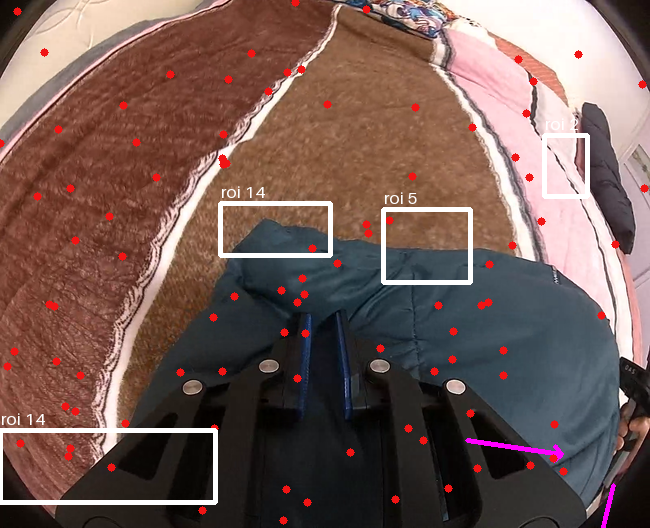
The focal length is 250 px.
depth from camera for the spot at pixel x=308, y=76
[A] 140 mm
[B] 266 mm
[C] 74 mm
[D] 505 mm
[B] 266 mm

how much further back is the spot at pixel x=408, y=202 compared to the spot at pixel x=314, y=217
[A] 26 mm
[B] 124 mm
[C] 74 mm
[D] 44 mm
[A] 26 mm

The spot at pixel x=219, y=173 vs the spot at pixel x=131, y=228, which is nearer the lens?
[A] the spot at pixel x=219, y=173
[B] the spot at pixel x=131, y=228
[B] the spot at pixel x=131, y=228

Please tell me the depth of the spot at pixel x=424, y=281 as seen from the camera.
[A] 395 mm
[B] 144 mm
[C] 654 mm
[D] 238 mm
[B] 144 mm

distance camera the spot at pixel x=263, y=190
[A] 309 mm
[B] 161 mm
[B] 161 mm

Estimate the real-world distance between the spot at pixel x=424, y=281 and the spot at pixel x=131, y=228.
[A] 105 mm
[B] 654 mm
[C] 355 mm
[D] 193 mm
[D] 193 mm

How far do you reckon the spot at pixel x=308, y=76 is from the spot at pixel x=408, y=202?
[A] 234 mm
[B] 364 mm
[A] 234 mm

